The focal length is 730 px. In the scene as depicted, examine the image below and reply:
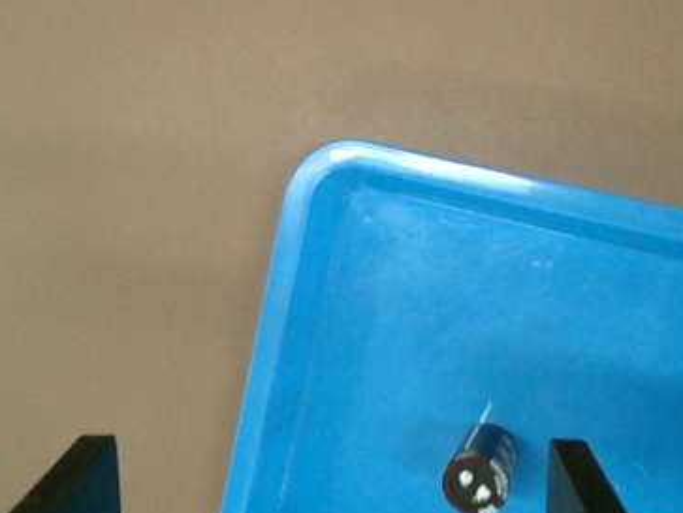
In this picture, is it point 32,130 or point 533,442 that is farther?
point 32,130

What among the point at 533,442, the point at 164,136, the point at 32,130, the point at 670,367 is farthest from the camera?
the point at 32,130

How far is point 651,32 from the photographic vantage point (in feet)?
1.09

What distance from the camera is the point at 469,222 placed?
0.37 metres

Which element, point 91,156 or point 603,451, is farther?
point 91,156

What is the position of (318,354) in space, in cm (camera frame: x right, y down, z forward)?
(-1.2, 5.3, 40.4)

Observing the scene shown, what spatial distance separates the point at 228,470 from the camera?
40.0 cm

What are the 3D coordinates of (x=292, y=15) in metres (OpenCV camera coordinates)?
(-0.027, -0.132, 0.394)

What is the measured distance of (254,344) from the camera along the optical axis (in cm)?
38.8

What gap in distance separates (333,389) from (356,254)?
0.247 feet

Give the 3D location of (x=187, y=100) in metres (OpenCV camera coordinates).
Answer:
(-0.089, -0.090, 0.420)

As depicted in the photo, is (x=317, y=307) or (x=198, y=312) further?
(x=198, y=312)

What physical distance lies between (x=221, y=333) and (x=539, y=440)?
18.3 centimetres

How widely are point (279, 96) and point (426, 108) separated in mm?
84

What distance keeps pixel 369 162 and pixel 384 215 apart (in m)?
0.04

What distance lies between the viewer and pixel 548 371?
0.36 metres

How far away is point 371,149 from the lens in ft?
1.17

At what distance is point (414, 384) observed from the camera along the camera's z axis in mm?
388

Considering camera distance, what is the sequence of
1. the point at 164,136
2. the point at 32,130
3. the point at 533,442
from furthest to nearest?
1. the point at 32,130
2. the point at 164,136
3. the point at 533,442

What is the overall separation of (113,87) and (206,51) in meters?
0.07

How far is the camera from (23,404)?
0.48m

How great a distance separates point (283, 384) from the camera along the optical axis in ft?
1.29

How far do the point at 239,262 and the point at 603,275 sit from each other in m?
0.20
